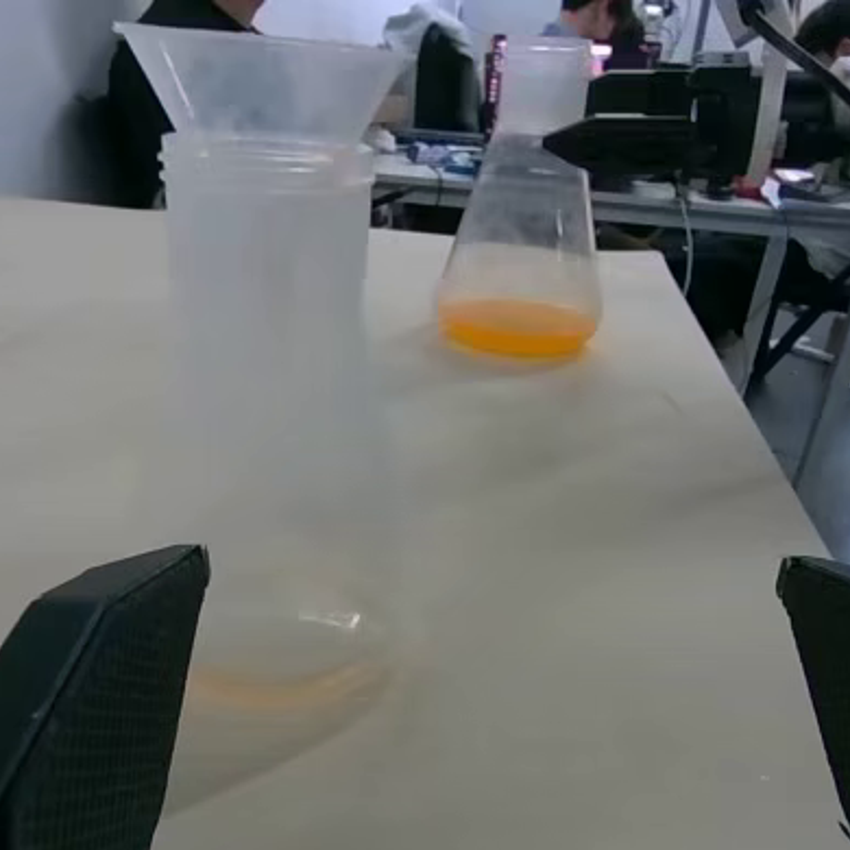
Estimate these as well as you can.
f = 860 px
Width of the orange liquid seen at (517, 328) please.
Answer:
3.1 centimetres
